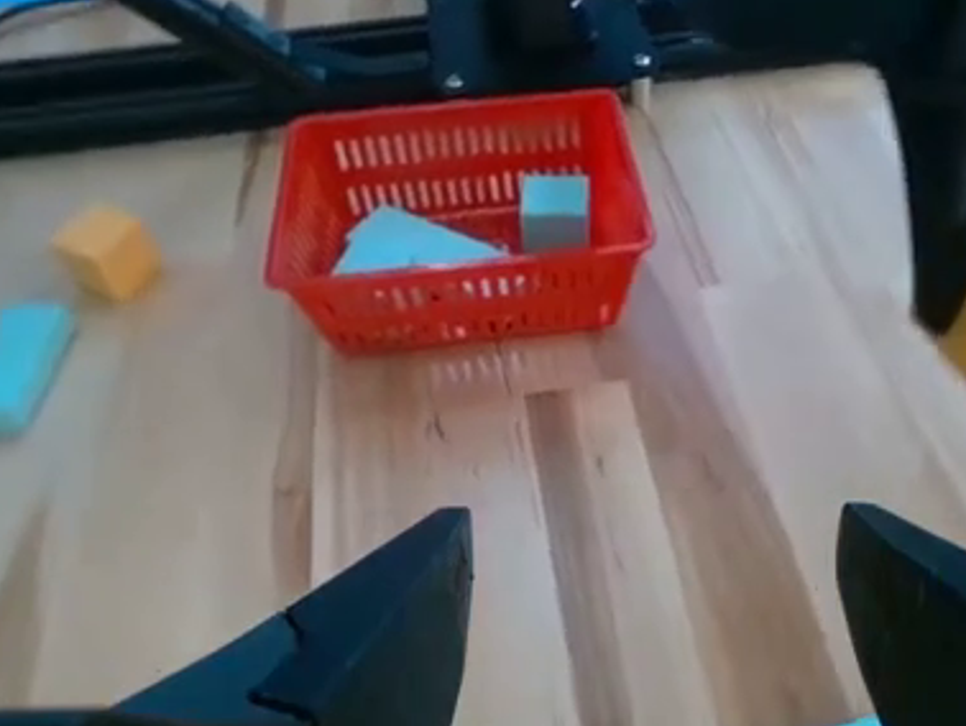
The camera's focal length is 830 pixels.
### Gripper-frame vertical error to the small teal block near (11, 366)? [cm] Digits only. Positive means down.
5.4

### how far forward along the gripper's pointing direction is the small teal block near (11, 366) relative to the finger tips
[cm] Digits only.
23.5

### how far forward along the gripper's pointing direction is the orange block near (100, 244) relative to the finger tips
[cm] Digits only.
28.1

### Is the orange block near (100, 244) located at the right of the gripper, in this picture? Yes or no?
No

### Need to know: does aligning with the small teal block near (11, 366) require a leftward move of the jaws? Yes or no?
Yes

